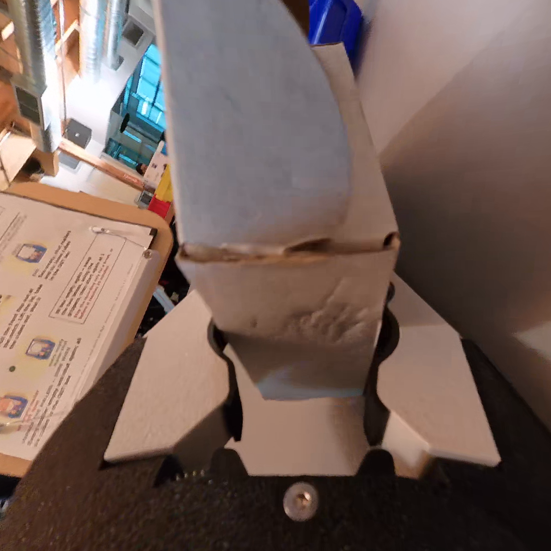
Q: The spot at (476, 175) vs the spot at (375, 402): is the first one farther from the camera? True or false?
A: true
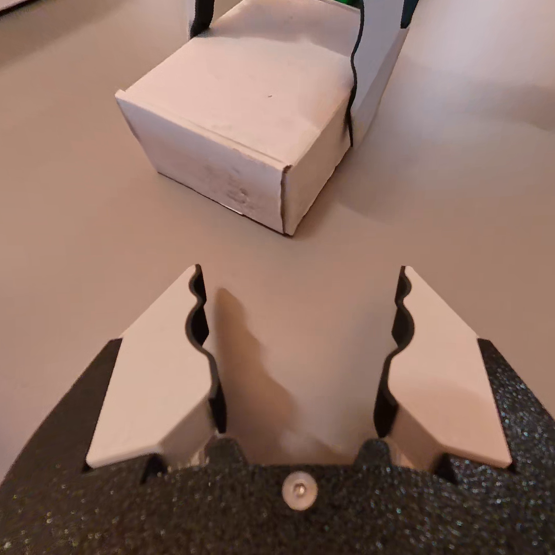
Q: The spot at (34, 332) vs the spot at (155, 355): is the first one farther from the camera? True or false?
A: true
